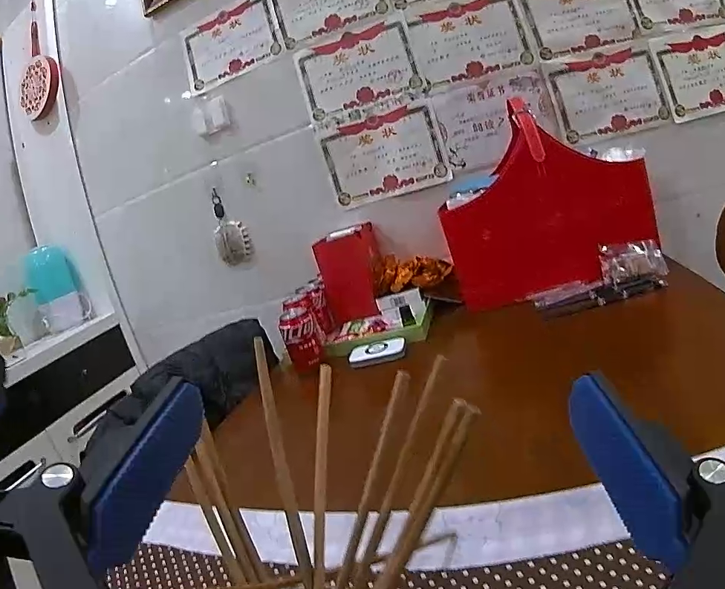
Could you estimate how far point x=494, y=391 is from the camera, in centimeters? Maybe 57.8 centimeters.
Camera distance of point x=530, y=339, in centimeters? I'd say 68.6 centimeters.
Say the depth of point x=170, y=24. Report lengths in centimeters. Around 104.7 centimeters.
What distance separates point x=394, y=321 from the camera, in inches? 35.5 inches.
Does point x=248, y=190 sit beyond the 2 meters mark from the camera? no
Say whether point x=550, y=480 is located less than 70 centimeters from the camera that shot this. yes
